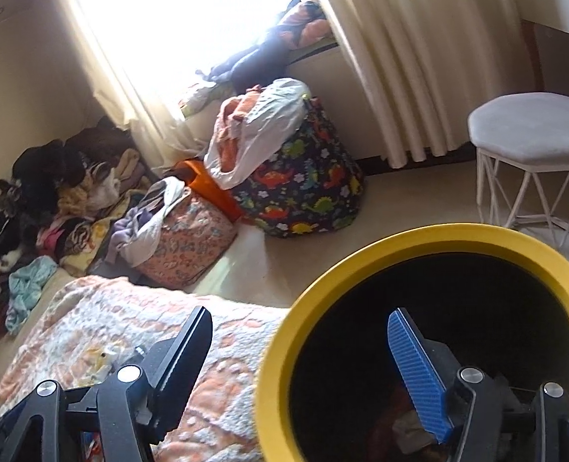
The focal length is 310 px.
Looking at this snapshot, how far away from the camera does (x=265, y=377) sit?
23.3 centimetres

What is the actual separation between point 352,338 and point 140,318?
328mm

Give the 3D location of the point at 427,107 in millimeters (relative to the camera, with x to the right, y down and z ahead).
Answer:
(527, -465, 993)

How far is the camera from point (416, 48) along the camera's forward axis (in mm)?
873

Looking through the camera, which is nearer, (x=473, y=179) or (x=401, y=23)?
(x=401, y=23)

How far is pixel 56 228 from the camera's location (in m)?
1.42

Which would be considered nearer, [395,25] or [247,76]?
[395,25]

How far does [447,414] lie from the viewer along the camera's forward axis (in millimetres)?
61

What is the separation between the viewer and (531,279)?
0.643ft

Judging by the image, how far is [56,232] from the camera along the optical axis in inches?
56.09

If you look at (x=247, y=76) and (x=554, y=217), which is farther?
(x=247, y=76)

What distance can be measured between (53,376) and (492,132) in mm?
1014

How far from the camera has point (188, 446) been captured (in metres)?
0.23

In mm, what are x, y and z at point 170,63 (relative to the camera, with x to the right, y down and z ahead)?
(-762, -1099, 1715)

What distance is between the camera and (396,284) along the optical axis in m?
0.29

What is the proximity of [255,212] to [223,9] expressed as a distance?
56.03 inches

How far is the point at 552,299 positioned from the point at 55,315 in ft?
3.20
